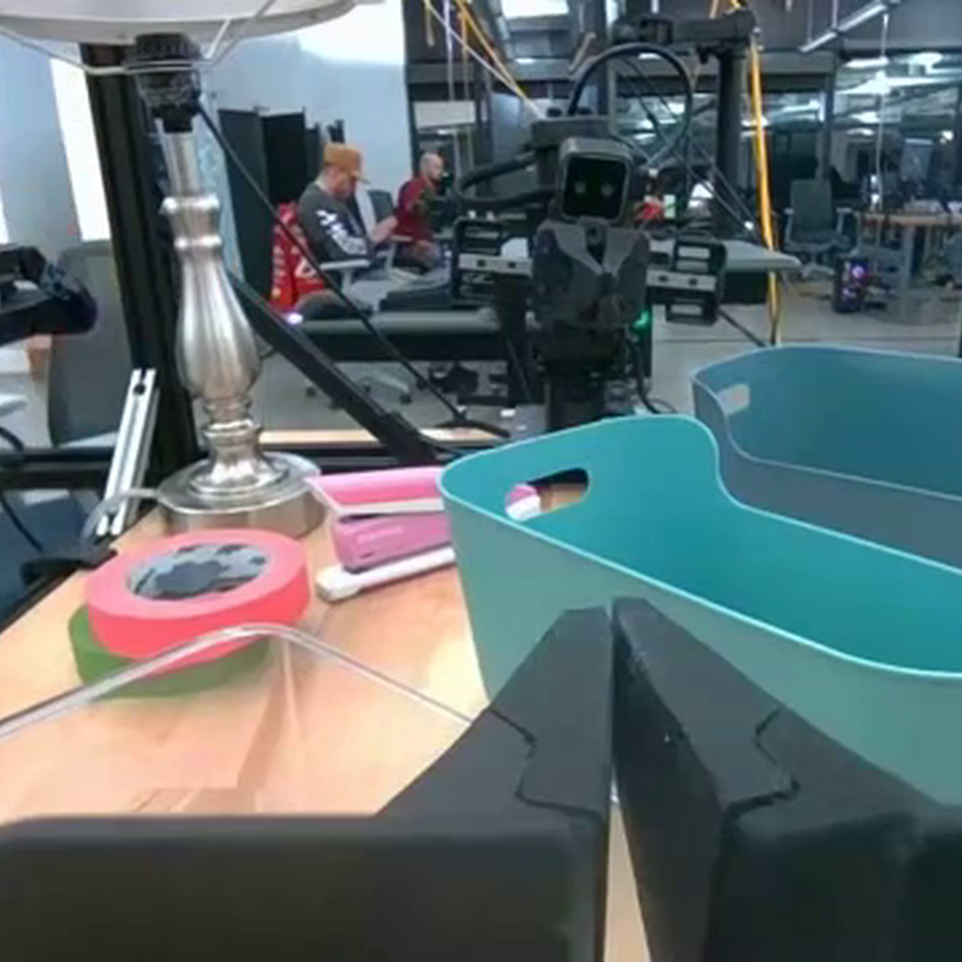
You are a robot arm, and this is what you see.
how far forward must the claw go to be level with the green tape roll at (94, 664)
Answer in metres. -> 0.298 m
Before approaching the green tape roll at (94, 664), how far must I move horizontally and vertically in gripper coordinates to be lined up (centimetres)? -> left by 24.1 cm, then down by 19.2 cm
